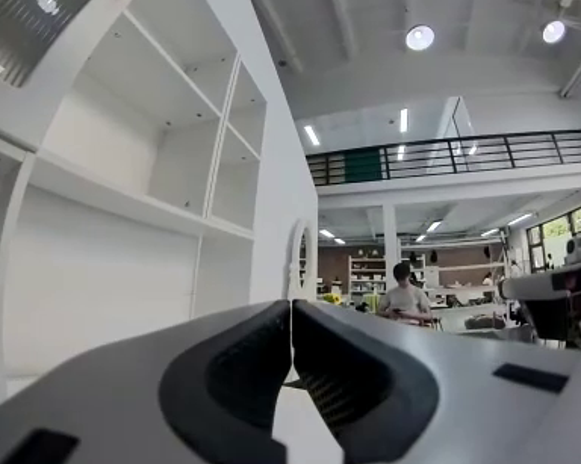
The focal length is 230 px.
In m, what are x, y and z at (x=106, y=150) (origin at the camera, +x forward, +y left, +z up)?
(0.489, 0.502, 0.204)

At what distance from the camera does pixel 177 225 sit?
64.3cm

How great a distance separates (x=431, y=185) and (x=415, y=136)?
2625 mm

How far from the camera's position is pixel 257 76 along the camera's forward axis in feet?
4.295

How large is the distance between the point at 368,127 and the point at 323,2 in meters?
3.248

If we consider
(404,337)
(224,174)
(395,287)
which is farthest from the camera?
(395,287)

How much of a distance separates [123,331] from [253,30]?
6.090 feet

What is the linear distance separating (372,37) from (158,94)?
577.3cm

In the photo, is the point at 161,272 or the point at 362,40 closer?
the point at 161,272

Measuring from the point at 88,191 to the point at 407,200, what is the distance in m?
4.504

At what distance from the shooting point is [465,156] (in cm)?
375.8

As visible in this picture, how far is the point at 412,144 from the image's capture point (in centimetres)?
411.0

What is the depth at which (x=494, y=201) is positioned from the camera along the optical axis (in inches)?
155.00

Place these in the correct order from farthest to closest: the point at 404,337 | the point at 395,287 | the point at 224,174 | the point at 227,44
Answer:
1. the point at 395,287
2. the point at 224,174
3. the point at 227,44
4. the point at 404,337

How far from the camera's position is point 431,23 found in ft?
10.512

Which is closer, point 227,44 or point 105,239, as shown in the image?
point 105,239

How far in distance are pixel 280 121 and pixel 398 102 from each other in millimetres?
4076

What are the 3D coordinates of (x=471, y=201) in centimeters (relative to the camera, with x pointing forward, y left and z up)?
(391.5, -365.4, 48.3)

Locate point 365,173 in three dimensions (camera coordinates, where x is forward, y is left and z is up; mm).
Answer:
(4397, -1530, 1168)

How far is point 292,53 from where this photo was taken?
14.624 feet

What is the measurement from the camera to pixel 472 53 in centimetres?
350.5

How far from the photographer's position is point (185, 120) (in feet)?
2.002

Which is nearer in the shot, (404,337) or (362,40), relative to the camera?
(404,337)
